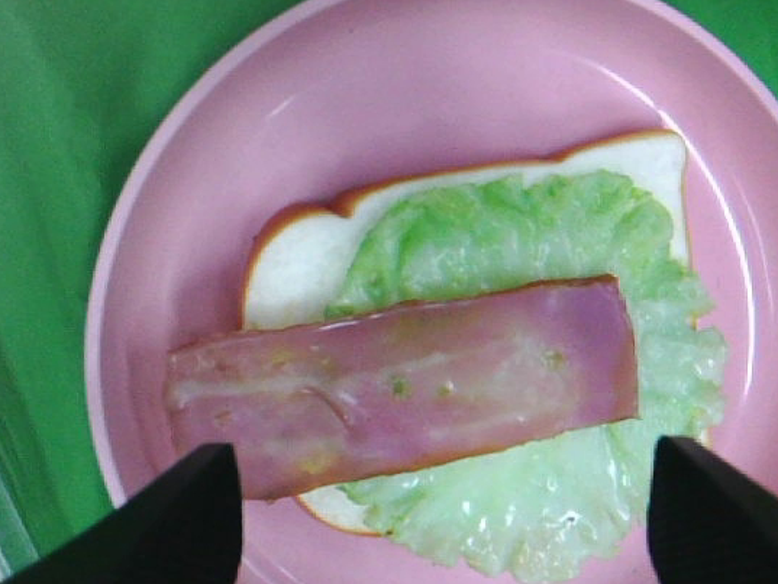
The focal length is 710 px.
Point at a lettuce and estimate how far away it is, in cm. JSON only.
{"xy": [528, 509], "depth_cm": 20.4}
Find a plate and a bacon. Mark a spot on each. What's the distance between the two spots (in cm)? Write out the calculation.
Plate: at (370, 84), depth ~ 19.7 cm
Bacon: at (415, 384), depth ~ 18.4 cm
Difference across the image ~ 8.2 cm
Depth difference = 19.7 - 18.4 = 1.3 cm
Total distance = sqrt(difference across the image**2 + depth difference**2) = sqrt(8.2**2 + 1.3**2) = 8.3 cm
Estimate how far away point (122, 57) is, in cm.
19.4
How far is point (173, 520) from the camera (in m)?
0.092
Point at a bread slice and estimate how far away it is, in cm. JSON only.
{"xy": [306, 248], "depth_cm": 18.8}
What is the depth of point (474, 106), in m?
0.206
